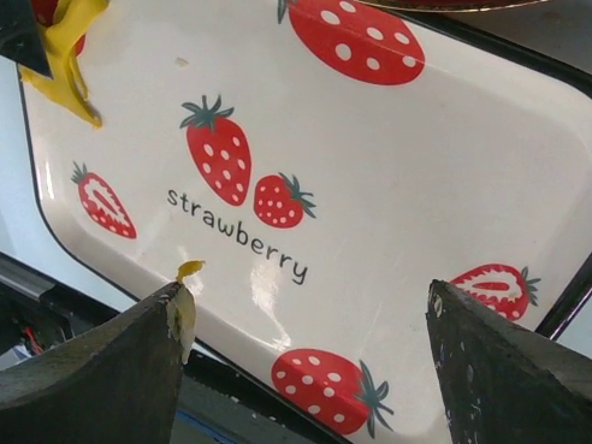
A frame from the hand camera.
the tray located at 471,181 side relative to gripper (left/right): Right
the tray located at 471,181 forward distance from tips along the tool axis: 7.8 centimetres
